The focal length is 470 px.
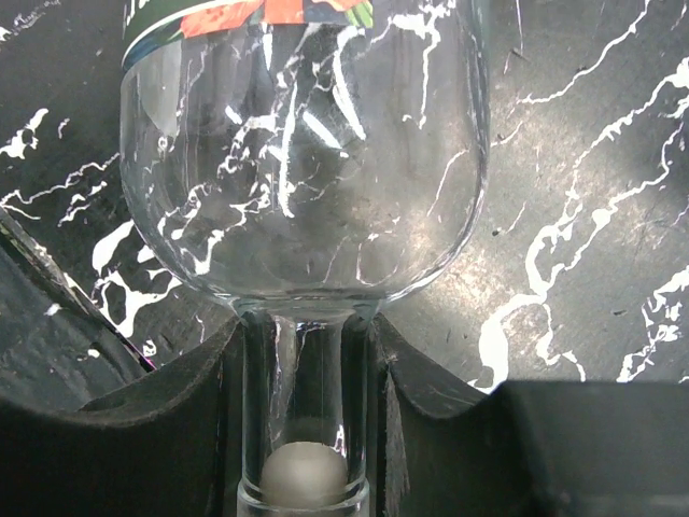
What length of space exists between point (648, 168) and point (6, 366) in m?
0.287

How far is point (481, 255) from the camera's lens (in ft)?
0.639

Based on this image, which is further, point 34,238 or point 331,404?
point 34,238

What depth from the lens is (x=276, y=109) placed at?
83 mm

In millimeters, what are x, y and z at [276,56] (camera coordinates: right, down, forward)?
(-12, -35, 82)

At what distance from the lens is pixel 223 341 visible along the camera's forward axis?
0.362 feet

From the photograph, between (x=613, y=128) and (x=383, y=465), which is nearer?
(x=383, y=465)

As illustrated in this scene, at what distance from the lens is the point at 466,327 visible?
0.633ft

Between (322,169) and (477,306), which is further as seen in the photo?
(477,306)

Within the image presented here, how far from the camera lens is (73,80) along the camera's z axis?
0.206 metres

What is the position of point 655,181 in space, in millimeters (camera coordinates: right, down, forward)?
(129, -32, 195)

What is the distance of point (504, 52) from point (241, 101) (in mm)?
158

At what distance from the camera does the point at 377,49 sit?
8.5cm

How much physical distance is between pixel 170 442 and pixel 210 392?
0.071ft

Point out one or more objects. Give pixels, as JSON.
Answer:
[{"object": "clear wine bottle", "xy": [300, 162]}]

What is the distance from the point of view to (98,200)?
201 mm

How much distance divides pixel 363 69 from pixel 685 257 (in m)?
0.177

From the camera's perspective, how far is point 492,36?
0.202 meters
